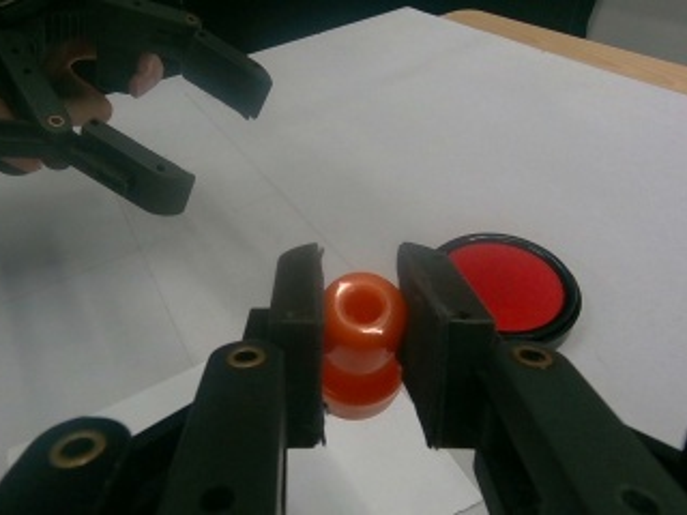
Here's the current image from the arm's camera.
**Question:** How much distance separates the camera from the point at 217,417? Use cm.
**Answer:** 5.5 cm

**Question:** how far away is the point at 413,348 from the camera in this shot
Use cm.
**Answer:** 8.6 cm

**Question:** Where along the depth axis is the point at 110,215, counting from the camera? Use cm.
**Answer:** 29.4 cm

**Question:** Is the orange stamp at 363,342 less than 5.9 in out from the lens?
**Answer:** yes

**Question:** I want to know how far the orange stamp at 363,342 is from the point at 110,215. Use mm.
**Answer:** 261 mm

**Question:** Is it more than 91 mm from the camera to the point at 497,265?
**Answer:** yes

